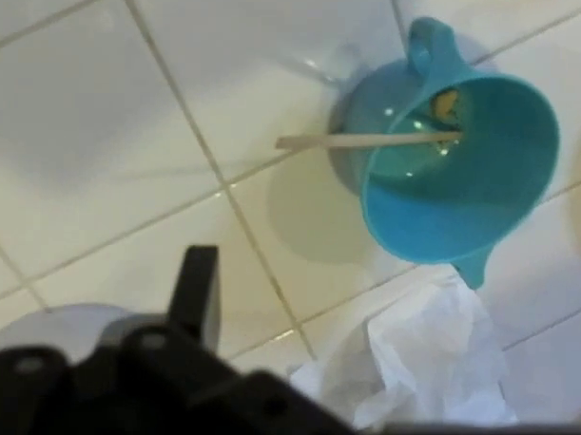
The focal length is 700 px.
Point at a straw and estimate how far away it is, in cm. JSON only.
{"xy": [368, 141], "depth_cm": 31.1}
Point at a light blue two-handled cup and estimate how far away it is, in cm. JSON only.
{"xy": [504, 162], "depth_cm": 34.7}
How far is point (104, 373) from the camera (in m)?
0.114
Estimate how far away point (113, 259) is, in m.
0.358
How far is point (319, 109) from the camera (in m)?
0.347
